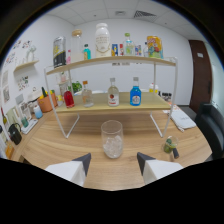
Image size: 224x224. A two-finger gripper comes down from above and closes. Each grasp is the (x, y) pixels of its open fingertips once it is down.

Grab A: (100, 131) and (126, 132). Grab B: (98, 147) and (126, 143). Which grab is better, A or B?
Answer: A

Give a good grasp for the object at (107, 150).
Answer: [[98, 135], [125, 133]]

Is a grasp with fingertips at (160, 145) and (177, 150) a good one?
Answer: Yes

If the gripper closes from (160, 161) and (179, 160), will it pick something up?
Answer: No

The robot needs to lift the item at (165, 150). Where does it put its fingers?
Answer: [[160, 146], [178, 149]]

